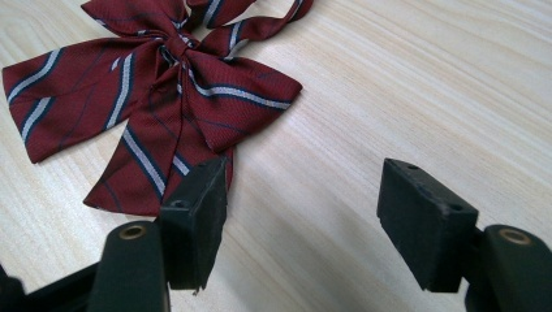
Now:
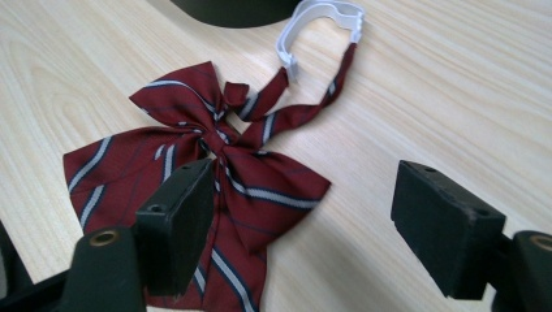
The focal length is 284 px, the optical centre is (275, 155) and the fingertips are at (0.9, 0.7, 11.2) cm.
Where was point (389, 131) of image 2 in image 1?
[361, 41]
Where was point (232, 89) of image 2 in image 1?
out of view
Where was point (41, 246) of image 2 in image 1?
out of view
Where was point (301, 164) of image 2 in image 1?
[270, 68]
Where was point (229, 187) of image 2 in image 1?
[192, 89]
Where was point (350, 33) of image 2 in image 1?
out of view
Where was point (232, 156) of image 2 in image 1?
[195, 58]
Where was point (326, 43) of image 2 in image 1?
out of view
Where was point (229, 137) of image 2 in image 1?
[192, 41]
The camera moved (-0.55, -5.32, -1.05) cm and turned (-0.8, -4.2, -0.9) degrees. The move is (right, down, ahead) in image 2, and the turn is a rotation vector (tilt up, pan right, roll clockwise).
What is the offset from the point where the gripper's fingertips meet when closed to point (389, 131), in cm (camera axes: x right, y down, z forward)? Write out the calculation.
Match in image 1: (361, 41)
Lens distortion: small
With the camera's turn undone = (361, 41) rotated by (0.8, 4.2, 0.9) degrees = (387, 35)
Shift in y = 35 - 131 = -96 px
Pixels from centre = 35 - 155 = -120 px
Depth = (focal length * move down - pixels from centre * move ahead) / shift = (284 * (-5.32) - (-120) * (-1.05)) / (-96) = (-1510.88 - 126) / (-96) = -1636.88 / (-96) = 17.1 cm
Right of the camera = (x - centre x) * depth / focal length = (389 - 275) * 17.1 / 284 = 6.9 cm
Down from the camera = (y - centre y) * depth / focal length = (131 - 155) * 17.1 / 284 = -1.4 cm
From the fingertips = (right, down, depth) - fingertips = (6.9, -1.4, 17.1) - (0.9, 0.7, 11.2) = (6.0, -2.1, 5.9) cm
Between the fingers? no
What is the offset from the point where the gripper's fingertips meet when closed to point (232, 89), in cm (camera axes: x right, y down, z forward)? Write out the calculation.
Match in image 1: out of view, so can't triangulate
Estimated depth ≈ 17.8 cm
Right of the camera = (x - centre x) * depth / focal length = (232 - 275) * 17.8 / 284 = -2.7 cm
Down from the camera = (y - centre y) * depth / focal length = (89 - 155) * 17.8 / 284 = -4.1 cm
From the fingertips = (right, down, depth) - fingertips = (-2.7, -4.1, 17.8) - (0.9, 0.7, 11.2) = (-3.6, -4.8, 6.6) cm
Between the fingers? no
